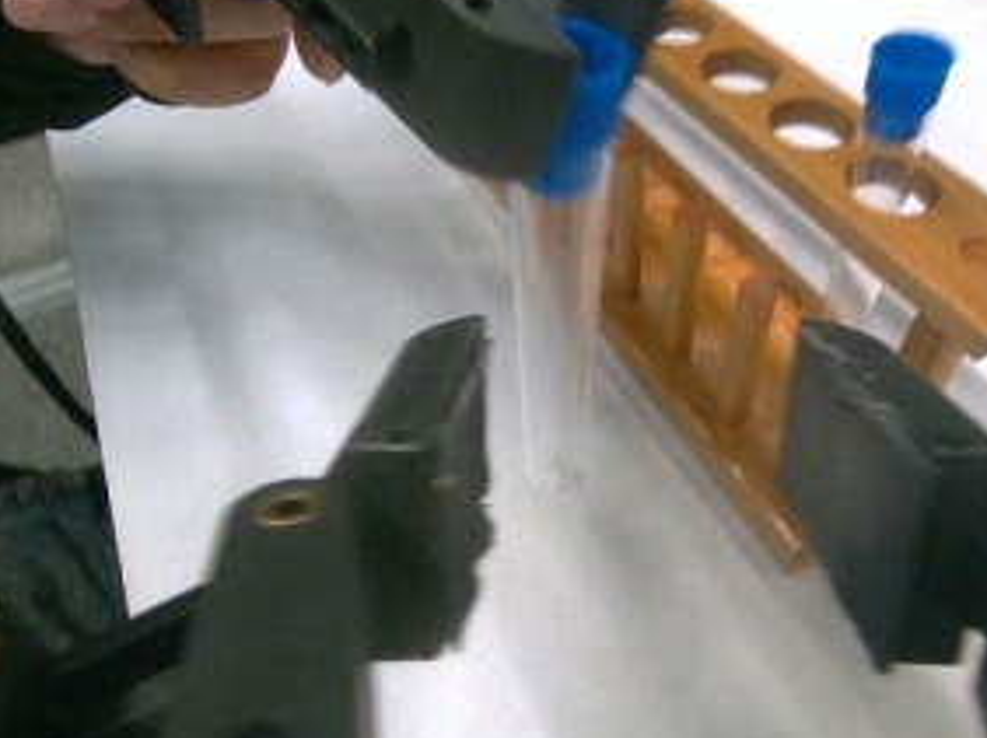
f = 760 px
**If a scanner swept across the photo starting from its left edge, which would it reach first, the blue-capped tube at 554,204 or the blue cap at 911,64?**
The blue-capped tube

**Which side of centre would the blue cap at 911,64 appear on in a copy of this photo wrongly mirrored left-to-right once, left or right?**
Left

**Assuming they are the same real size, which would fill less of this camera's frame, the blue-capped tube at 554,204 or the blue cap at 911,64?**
The blue cap

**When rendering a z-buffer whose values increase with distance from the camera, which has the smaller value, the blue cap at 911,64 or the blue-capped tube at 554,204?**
The blue-capped tube

